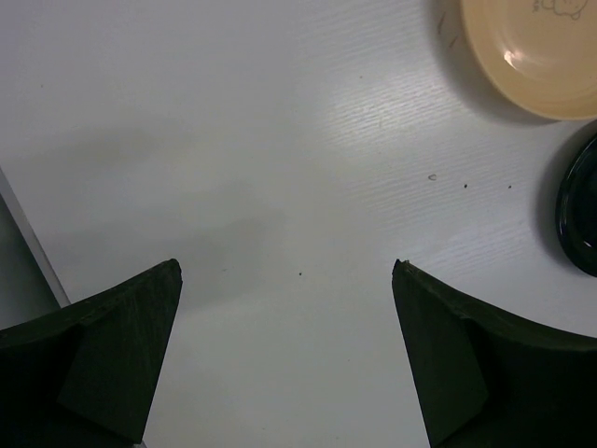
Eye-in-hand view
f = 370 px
What depth does the camera see the spot at [201, 155] at?
=> around 280 millimetres
Work out which of the spot at [244, 63] and the spot at [507, 171] is closer to the camera.
=> the spot at [244, 63]
For the spot at [302, 389] and the spot at [209, 165], whose distance to the camera is larger?
=> the spot at [302, 389]
How far away does the spot at [582, 245] sit from the point where this was shot?
=> around 321 millimetres
Based on this photo, what's the distance between the spot at [244, 63] and the spot at [201, 155]?
=> around 75 millimetres
How far away does the spot at [203, 112] sit from the point where this was shot?
=> around 273 millimetres
How far apart, point to point, are the spot at [203, 112] and the spot at [302, 389]?
=> around 257 millimetres
